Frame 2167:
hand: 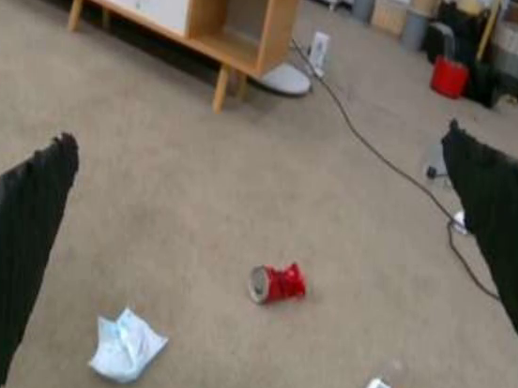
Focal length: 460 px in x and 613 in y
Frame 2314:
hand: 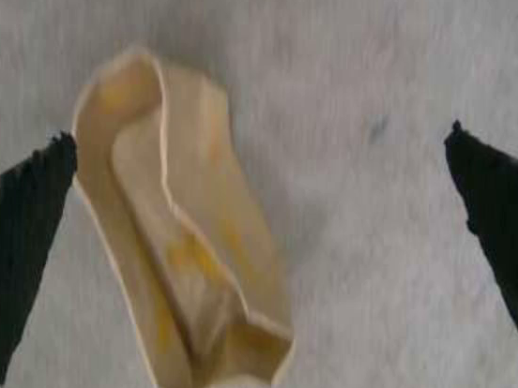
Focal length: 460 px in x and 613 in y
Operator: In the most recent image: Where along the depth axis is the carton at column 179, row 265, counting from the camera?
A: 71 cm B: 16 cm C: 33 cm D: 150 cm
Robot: C: 33 cm
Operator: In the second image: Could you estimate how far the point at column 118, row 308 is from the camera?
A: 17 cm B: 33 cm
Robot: B: 33 cm
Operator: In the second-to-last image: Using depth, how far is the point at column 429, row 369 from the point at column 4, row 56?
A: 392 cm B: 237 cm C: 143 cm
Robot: C: 143 cm
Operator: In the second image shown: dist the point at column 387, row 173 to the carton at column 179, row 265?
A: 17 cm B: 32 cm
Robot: A: 17 cm
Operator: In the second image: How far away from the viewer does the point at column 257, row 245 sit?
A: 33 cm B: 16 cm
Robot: A: 33 cm
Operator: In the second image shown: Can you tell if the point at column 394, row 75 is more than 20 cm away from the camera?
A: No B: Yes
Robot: B: Yes
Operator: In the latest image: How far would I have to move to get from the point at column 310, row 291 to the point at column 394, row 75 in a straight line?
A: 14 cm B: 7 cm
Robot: A: 14 cm
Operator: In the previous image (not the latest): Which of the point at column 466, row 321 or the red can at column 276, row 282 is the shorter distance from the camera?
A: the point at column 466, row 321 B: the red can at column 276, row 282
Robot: B: the red can at column 276, row 282
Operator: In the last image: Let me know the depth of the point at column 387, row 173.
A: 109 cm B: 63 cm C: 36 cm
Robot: C: 36 cm
